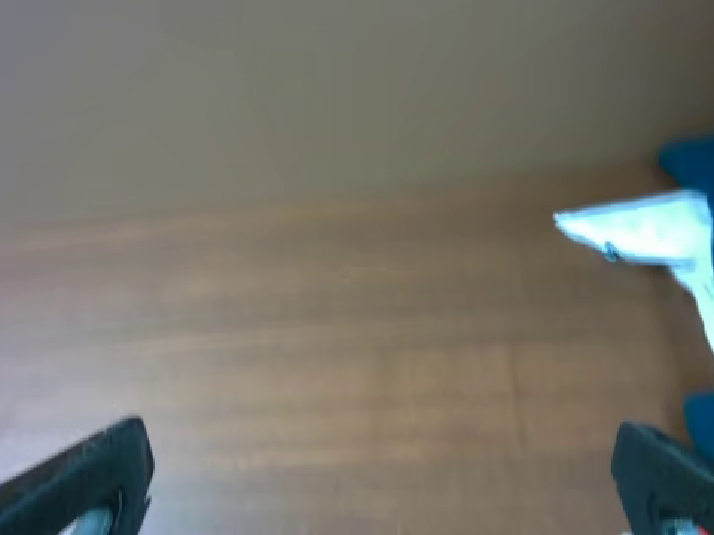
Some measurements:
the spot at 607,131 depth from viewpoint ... 0.57m
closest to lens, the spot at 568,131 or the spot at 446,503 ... The spot at 446,503
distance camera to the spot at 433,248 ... 0.53m
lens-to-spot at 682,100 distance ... 0.54m
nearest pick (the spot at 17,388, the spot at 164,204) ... The spot at 17,388
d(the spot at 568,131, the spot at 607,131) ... 0.05m
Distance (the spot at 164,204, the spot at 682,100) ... 0.67m
